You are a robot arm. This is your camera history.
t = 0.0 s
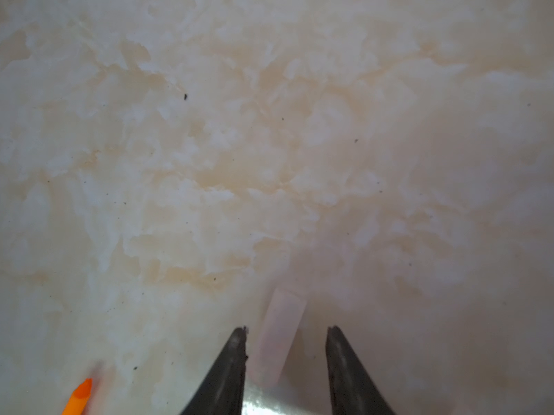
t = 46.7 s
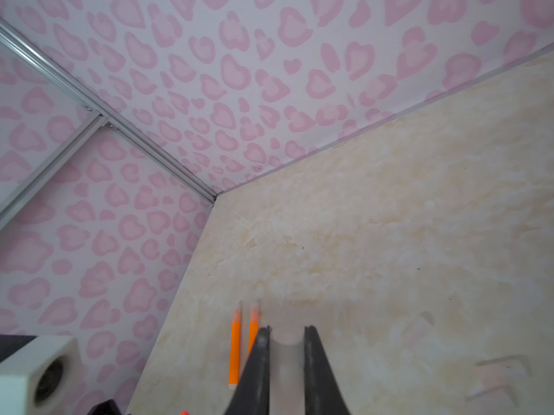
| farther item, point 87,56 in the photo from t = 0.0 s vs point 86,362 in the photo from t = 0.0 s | Point 87,56 in the photo from t = 0.0 s. |
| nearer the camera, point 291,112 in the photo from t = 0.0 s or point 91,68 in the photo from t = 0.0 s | Point 291,112 in the photo from t = 0.0 s. |
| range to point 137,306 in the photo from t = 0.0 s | 0.130 m. |
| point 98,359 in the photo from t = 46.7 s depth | 0.587 m. |
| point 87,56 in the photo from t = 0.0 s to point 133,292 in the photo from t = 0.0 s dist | 0.157 m. |
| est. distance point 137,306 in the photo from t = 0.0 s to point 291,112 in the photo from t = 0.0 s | 0.130 m. |
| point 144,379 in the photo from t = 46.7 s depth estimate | 0.550 m. |
